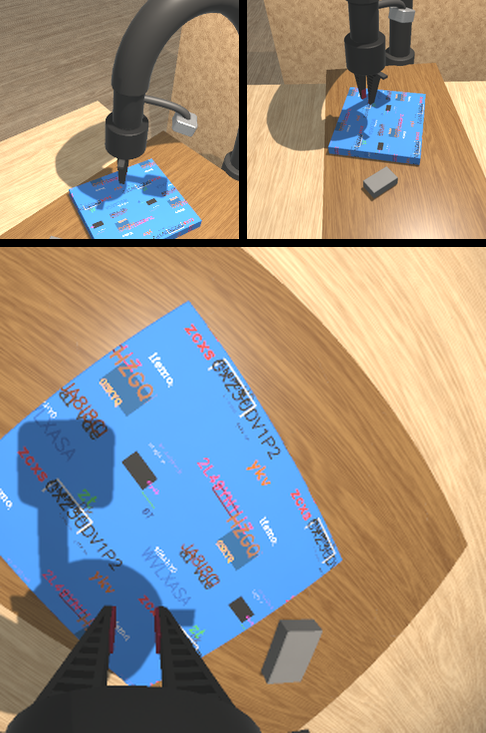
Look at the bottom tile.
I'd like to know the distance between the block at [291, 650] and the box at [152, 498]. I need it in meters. That's roughly 0.176 m.
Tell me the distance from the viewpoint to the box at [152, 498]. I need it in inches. 8.0 in.
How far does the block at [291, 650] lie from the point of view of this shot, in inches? Somewhere near 10.7 in.
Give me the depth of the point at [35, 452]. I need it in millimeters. I'd say 176 mm.
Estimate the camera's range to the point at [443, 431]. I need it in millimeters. Roughly 299 mm from the viewpoint.
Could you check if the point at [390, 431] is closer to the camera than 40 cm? Yes.
